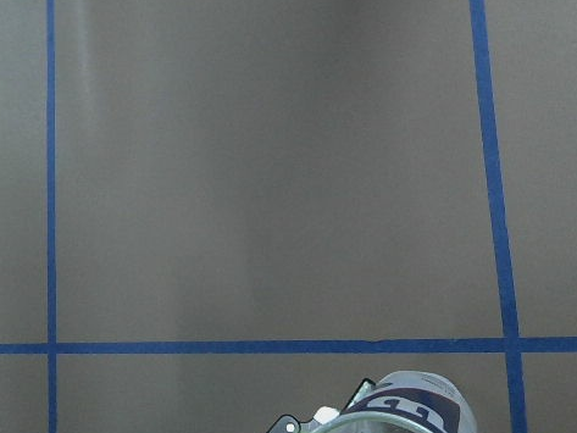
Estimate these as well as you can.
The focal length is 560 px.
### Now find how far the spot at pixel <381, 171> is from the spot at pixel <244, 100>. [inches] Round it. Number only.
5

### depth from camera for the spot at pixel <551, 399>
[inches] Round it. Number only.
15

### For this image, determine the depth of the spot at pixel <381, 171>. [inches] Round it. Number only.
17

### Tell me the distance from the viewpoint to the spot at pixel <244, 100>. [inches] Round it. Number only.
19

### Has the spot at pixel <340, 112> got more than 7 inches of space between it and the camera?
Yes.

